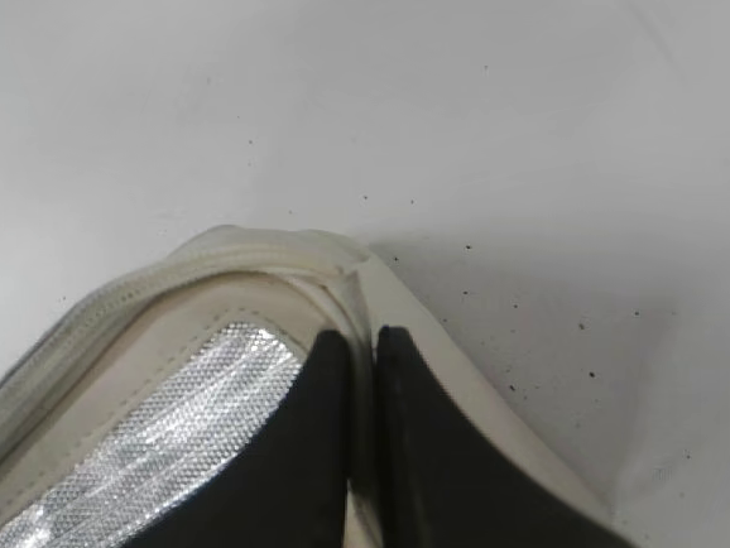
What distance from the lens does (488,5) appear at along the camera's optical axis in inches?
10.17

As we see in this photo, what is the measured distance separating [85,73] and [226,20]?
7.7cm

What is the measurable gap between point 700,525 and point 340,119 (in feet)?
0.71

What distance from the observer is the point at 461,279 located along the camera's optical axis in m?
0.26

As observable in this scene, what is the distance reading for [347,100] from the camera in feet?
0.89

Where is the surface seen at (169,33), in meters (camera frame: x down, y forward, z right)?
(-0.115, 0.293, -0.093)

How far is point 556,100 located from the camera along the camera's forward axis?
25.1cm

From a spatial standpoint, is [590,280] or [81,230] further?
[81,230]

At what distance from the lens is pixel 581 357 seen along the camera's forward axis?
0.25 m

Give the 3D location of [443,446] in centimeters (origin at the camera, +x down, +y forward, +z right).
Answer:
(2.2, 7.9, 1.0)

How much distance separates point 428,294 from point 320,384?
0.17 metres

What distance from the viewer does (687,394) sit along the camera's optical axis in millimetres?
238

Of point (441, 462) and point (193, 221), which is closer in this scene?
point (441, 462)

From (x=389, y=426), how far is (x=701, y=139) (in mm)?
211

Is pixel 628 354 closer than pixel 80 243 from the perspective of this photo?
Yes

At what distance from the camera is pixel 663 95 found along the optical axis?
24.1 centimetres

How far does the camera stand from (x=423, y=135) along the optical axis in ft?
0.87
